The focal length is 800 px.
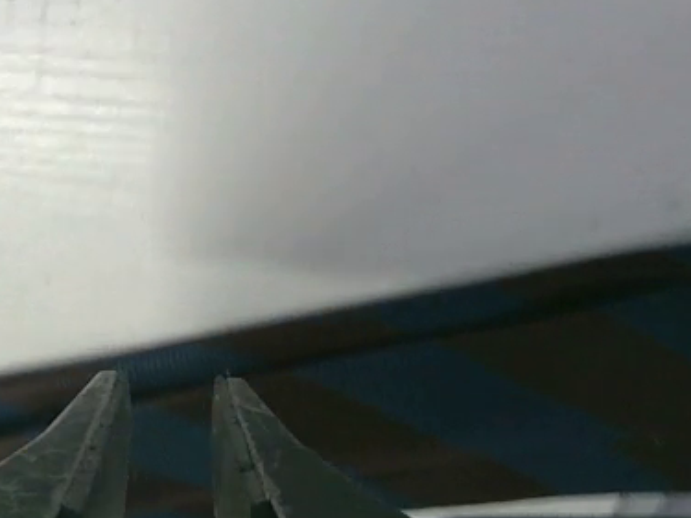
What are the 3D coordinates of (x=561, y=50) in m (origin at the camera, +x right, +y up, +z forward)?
(0.036, 0.036, 0.151)

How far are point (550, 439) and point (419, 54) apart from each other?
3.73 inches

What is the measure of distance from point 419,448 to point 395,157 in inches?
2.85

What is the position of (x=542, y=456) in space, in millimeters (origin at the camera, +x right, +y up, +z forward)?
(44, -46, 195)

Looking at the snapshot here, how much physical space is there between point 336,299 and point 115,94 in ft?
0.210

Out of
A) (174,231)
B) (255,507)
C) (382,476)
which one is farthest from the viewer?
(382,476)

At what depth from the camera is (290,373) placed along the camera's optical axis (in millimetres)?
183

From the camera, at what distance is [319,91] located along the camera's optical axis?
151mm

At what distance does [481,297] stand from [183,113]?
0.074m

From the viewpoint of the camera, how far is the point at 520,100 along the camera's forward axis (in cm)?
15.5

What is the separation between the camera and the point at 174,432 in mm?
187

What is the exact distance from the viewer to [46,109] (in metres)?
0.148

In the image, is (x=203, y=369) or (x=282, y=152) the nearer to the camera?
(x=282, y=152)

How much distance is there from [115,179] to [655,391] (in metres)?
0.123

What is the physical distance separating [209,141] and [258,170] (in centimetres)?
1.2

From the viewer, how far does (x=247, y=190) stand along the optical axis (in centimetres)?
16.1

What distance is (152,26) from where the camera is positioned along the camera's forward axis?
0.466 ft

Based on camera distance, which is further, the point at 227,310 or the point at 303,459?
the point at 227,310

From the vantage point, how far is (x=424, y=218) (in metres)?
0.167

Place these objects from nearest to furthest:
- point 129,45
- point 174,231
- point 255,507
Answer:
1. point 255,507
2. point 129,45
3. point 174,231

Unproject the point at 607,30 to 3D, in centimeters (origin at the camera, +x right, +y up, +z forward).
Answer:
(4.4, 3.9, 15.0)

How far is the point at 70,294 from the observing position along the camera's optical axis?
0.171m

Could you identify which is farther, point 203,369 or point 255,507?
point 203,369
